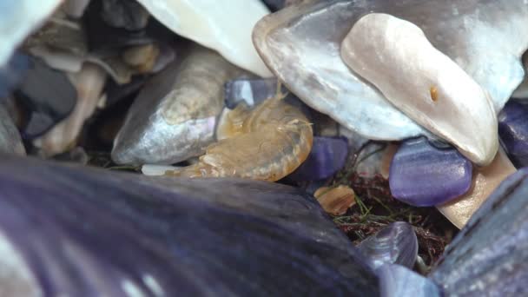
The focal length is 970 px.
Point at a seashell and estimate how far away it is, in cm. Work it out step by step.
Location: (426, 88)
Endpoints: (355, 23), (498, 147)
Apparent span = √((498 − 355)² + (147 − 23)²) = 189 px
True span ≈ 1.6 cm
Distance = focal length × true span ÷ apparent span = 970 × 1.6 ÷ 189 = 8.2 cm
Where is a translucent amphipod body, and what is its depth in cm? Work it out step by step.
Location: (257, 144)
Endpoints: (167, 174), (309, 123)
Apparent span = √((309 − 167)² + (174 − 123)²) = 151 px
True span ≈ 1.3 cm
Distance = focal length × true span ÷ apparent span = 970 × 1.3 ÷ 151 = 8.4 cm
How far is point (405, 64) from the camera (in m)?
0.081
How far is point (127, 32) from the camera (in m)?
0.092
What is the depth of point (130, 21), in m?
0.091
